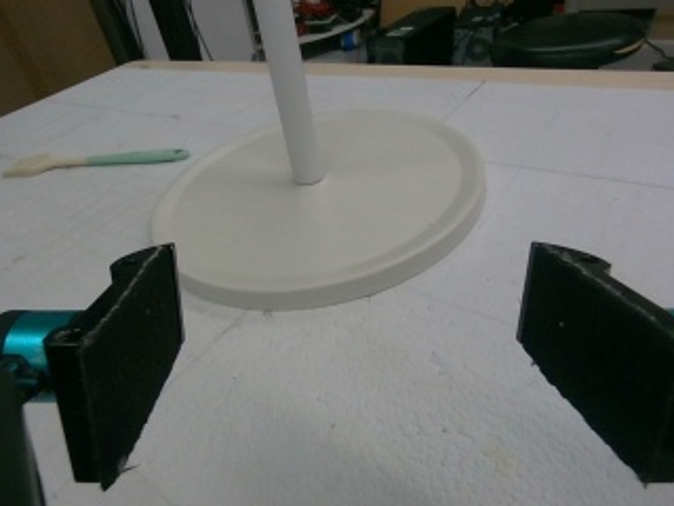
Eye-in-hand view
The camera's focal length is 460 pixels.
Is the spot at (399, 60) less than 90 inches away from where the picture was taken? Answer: yes
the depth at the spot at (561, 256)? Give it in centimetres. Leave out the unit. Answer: 9.3
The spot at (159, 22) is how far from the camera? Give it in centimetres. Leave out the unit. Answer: 137.2
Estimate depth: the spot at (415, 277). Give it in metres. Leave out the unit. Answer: 0.220
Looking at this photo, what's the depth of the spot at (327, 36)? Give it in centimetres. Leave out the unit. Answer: 252.2
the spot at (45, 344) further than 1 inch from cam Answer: yes
